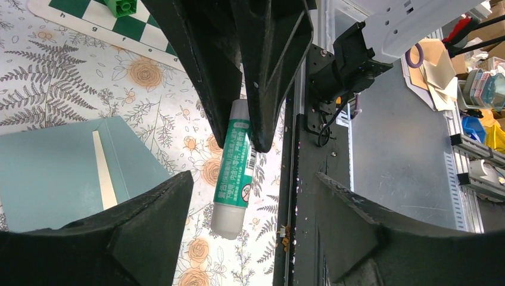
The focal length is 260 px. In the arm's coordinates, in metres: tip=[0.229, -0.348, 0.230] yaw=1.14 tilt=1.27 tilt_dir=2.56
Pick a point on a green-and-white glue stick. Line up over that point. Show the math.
Green-and-white glue stick: pixel (239, 152)
Where the gripper would land: (249, 177)
Error right in the picture ≈ -0.012 m
Error up in the picture ≈ 0.011 m
Picture right, in the arm's axes = (cos(yaw), sin(yaw)) = (cos(1.14), sin(1.14)) = (0.418, 0.909)
Picture up, in the arm's axes = (-sin(yaw), cos(yaw)) = (-0.909, 0.418)
Move = error right · picture right + error up · picture up = -0.012 · (0.418, 0.909) + 0.011 · (-0.909, 0.418) = (-0.015, -0.006) m
New position = tip + move = (0.229, -0.348) + (-0.015, -0.006) = (0.214, -0.354) m
Distance to move = √((-0.015)² + (-0.006)²) = 0.016 m
Lined up before moving (within 0.02 m)? 0.016 < 0.02, so yes
